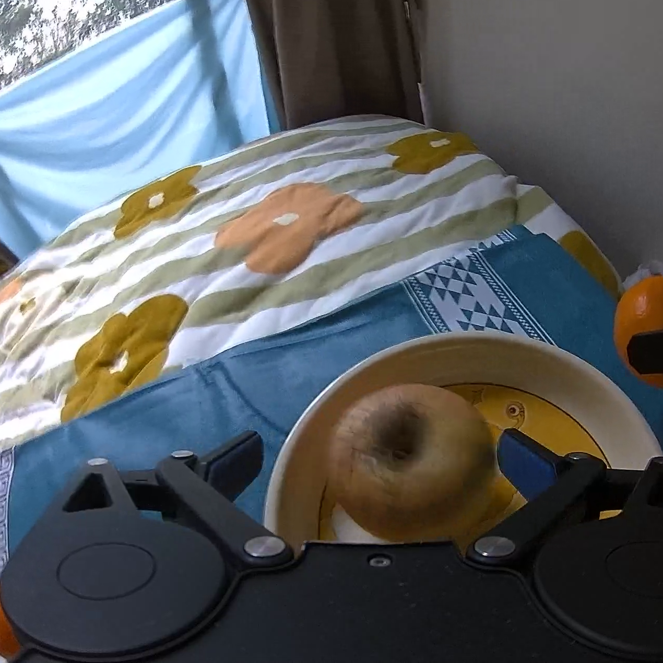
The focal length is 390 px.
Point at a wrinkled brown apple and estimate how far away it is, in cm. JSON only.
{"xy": [411, 452], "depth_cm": 14.3}
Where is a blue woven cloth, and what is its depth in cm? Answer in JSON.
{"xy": [521, 287], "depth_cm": 28.4}
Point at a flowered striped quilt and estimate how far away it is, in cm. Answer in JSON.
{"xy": [246, 244], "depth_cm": 68.9}
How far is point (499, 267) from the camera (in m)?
0.30
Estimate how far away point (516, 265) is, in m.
0.30
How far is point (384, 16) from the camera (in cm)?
95.4
